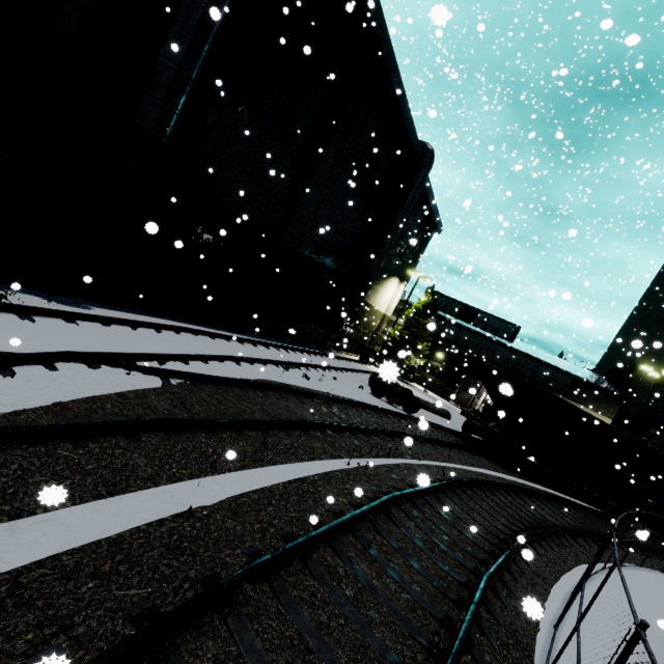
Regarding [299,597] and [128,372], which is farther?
[128,372]

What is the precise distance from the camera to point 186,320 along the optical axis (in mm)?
14023

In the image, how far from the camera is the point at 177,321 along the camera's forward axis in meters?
13.5

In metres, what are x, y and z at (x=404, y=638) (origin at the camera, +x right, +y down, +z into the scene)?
(0.90, 3.83, 4.14)

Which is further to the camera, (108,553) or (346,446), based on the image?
(346,446)

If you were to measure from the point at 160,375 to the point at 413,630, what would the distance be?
260 inches

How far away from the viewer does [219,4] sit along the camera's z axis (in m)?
8.55

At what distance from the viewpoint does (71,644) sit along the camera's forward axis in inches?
102

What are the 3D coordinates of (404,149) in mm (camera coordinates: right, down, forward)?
(4927, -12443, 22688)

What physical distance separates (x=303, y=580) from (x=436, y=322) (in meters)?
34.0

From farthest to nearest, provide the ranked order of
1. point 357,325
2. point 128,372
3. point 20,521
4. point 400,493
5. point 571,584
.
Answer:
1. point 357,325
2. point 571,584
3. point 400,493
4. point 128,372
5. point 20,521

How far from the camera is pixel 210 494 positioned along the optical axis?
5059 millimetres

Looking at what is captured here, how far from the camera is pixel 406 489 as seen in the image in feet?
27.6

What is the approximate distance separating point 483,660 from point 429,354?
3248cm

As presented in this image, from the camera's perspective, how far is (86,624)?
108 inches

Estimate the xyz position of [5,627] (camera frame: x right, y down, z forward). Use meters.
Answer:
(-2.49, 2.26, 2.54)

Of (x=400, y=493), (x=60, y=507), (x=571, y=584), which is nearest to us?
(x=60, y=507)

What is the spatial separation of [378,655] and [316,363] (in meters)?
15.1

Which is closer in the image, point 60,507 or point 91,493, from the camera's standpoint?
point 60,507

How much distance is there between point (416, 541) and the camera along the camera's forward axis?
6375 millimetres

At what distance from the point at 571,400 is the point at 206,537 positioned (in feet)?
114

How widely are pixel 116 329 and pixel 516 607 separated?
35.3ft

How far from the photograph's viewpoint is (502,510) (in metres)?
10.5
